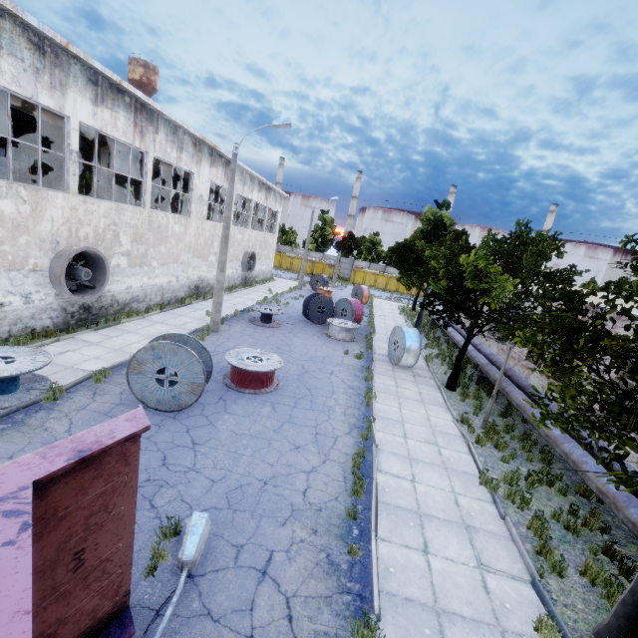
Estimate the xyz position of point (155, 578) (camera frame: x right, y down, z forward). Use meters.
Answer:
(-2.47, 3.91, 4.80)

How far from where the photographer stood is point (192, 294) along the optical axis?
22109 mm

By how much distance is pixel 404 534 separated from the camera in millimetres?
6500

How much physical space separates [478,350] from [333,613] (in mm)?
17264

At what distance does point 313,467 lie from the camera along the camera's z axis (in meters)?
7.95

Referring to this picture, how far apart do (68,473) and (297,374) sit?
10.3m

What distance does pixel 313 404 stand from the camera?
11.0 m

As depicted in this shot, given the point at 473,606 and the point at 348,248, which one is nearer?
the point at 473,606

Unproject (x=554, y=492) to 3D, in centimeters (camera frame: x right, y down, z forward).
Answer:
(648, 478, 877)

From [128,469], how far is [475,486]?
27.2 ft

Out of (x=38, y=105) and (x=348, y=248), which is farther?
(x=348, y=248)

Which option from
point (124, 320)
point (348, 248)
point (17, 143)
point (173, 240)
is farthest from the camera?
point (348, 248)

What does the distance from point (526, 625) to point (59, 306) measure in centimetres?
1636

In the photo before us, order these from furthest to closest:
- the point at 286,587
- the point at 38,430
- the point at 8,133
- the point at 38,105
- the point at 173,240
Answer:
1. the point at 173,240
2. the point at 38,105
3. the point at 8,133
4. the point at 38,430
5. the point at 286,587

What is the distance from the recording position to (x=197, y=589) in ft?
15.9

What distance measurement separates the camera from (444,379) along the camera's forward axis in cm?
1600

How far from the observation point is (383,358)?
1744 cm

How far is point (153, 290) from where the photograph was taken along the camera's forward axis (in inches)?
703

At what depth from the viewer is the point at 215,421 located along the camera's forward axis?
9.03 metres

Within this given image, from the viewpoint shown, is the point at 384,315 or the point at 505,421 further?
the point at 384,315

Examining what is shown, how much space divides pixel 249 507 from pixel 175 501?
1.43 metres

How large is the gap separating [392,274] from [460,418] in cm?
4153

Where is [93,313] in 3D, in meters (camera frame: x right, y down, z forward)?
(-10.03, -0.24, 14.16)
